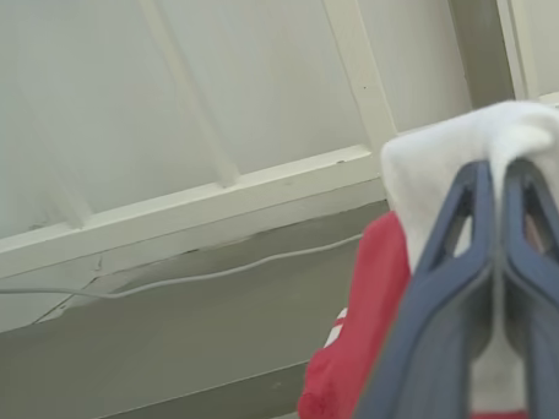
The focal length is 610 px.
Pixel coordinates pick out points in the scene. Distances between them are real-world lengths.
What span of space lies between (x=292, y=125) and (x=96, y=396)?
45.9cm

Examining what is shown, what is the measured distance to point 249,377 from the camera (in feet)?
2.59

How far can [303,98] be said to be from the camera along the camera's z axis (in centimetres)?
100.0

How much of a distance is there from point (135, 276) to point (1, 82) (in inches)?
16.59

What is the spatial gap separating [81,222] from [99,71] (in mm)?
272

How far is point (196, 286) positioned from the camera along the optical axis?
1011 millimetres

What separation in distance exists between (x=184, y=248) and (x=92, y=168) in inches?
7.60

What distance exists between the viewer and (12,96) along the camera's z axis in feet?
2.59

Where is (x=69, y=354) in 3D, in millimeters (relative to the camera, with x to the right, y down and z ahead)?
(-276, 196, 986)

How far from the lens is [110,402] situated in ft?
2.82

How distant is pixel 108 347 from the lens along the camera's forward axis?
3.154 feet

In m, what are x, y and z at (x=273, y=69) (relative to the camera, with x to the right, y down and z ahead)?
(-0.010, -0.221, 0.982)

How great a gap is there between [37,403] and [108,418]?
0.414ft

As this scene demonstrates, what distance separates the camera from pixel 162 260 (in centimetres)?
113.0

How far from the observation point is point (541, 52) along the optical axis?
87.4cm

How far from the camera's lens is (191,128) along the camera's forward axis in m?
1.05

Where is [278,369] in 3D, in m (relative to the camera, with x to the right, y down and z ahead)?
(0.004, 0.190, 0.780)
